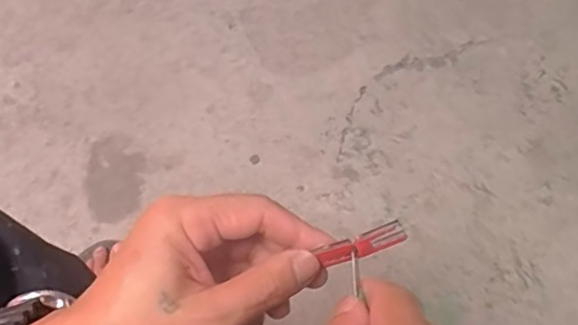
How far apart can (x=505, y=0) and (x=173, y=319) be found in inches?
38.30

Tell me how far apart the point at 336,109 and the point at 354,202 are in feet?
0.58

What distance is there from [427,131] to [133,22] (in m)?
0.58

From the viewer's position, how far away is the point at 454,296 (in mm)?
791

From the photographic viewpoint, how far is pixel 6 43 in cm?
105.8

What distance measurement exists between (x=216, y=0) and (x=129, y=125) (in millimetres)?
308

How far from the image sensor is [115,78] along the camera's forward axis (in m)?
1.00

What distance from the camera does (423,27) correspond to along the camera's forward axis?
1015mm

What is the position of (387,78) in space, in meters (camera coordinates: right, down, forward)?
(0.171, -0.147, 0.979)

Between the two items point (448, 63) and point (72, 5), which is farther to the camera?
point (72, 5)

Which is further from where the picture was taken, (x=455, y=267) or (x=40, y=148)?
(x=40, y=148)

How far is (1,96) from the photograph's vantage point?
99.6cm

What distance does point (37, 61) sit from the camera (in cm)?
103.2

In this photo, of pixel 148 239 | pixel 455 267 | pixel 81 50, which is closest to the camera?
pixel 148 239

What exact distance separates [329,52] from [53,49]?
1.675 feet

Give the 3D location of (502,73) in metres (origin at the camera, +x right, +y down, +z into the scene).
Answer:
(0.365, -0.152, 0.963)

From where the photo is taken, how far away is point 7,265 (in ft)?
1.27

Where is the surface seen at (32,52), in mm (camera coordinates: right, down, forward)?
(-477, -204, 1045)

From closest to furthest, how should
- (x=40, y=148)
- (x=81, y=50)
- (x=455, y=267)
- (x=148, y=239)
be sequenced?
(x=148, y=239) < (x=455, y=267) < (x=40, y=148) < (x=81, y=50)

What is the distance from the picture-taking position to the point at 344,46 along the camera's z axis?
3.347ft

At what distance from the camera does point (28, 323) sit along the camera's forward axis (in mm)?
274

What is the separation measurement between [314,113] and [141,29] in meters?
0.38

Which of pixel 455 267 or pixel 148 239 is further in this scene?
pixel 455 267
